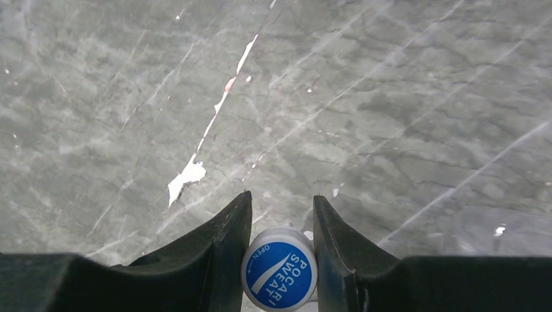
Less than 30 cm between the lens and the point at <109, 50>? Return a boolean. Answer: True
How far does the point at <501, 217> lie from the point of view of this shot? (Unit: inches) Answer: 6.2 in.
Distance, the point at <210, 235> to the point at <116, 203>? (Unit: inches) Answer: 5.7 in.
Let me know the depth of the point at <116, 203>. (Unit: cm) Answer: 21.4 cm.
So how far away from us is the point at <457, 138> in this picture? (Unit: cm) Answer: 16.1 cm.
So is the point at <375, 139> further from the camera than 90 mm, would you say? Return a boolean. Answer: True
